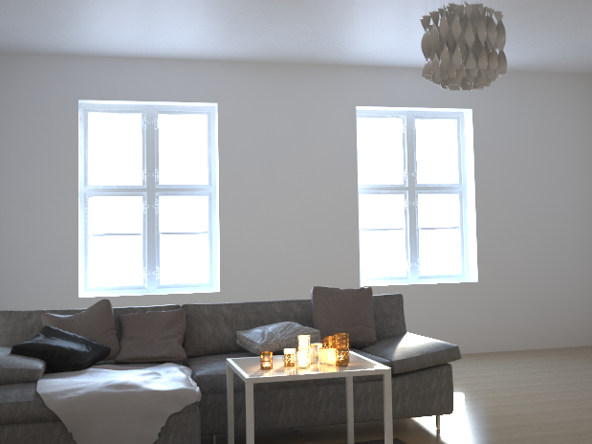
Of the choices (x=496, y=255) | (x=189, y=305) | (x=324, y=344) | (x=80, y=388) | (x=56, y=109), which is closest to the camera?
(x=80, y=388)

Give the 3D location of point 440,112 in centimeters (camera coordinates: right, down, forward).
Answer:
(145, -110, 843)

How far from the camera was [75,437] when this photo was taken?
4000 millimetres

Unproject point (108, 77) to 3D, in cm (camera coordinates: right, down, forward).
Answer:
(-164, -128, 759)

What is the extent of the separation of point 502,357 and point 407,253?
1.36 meters

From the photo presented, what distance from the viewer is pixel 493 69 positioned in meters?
3.36

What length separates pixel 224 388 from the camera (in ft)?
15.1

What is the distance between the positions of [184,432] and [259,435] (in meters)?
0.93

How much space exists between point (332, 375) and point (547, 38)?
431 centimetres

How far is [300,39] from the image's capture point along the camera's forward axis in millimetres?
6995

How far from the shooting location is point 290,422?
4.67 meters

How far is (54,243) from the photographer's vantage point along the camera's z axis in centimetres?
746

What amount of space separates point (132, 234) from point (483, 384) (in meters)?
3.41

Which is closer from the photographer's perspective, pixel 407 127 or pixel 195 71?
pixel 195 71

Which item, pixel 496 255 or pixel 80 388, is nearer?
pixel 80 388

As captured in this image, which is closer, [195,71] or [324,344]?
[324,344]

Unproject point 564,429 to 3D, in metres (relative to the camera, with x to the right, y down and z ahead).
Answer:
(1.54, 1.19, 4.79)

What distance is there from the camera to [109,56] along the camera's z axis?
7588 millimetres

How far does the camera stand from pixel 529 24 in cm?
653

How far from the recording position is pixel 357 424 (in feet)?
16.9

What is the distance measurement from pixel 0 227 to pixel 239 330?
2.97 m

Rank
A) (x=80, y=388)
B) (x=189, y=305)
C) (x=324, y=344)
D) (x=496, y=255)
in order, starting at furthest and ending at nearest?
1. (x=496, y=255)
2. (x=189, y=305)
3. (x=324, y=344)
4. (x=80, y=388)

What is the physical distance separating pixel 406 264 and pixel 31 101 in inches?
148
